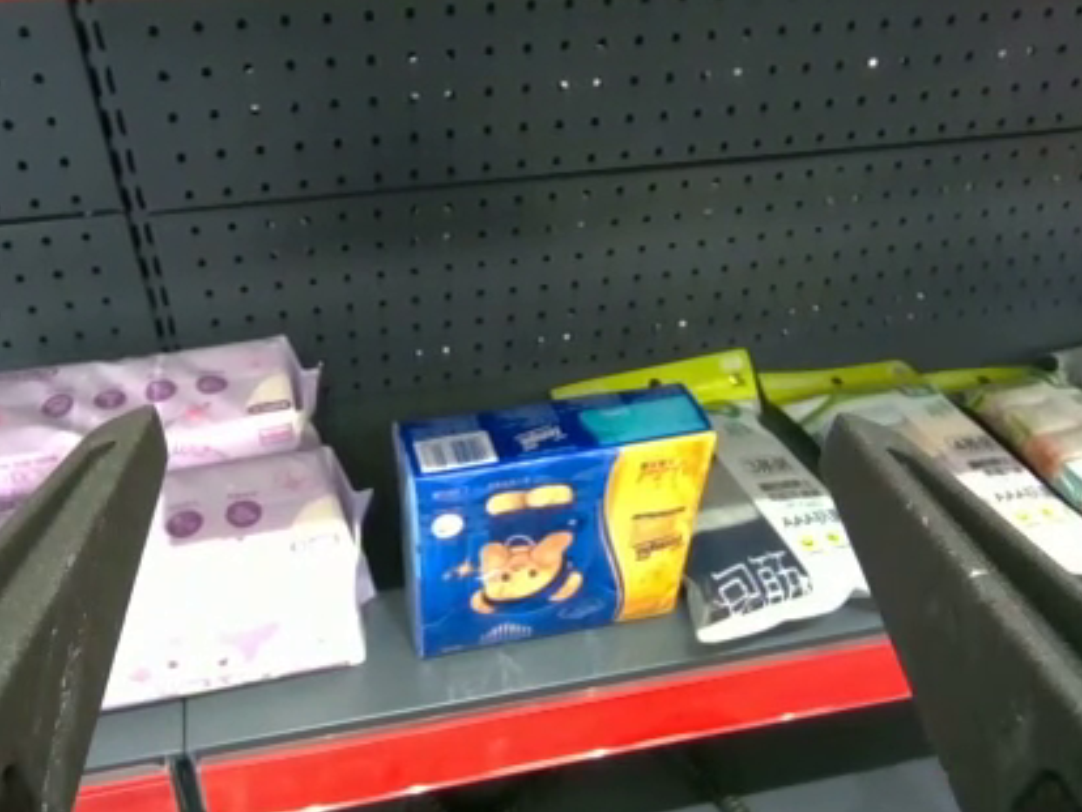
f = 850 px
> Can you estimate how wide the box at (550, 486) actually is? Tell me briefly.
About 16.1 cm, judging by the image.
